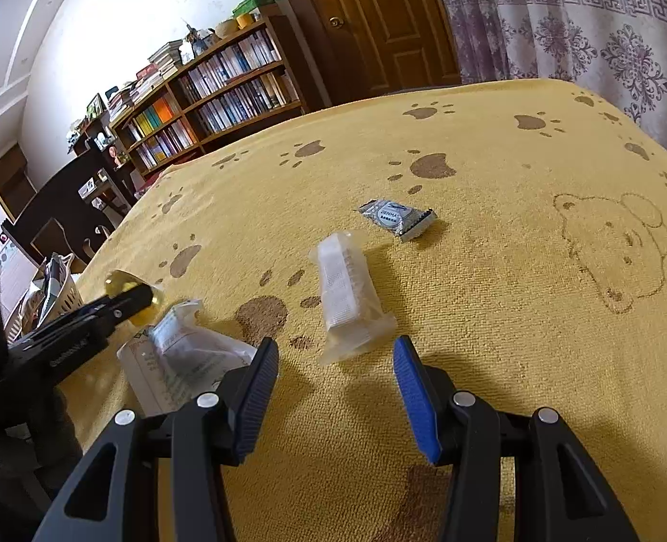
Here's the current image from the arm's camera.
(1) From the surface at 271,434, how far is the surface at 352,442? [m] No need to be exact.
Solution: ~0.04 m
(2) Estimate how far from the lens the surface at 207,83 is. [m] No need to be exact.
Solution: Estimated at 1.42 m.
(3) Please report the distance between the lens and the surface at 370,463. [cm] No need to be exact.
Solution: About 10 cm.
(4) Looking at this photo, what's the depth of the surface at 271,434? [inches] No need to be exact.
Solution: That's 5 in.
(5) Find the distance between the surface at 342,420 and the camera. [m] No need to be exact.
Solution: It's about 0.12 m away.
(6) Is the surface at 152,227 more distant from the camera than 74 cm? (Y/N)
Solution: N
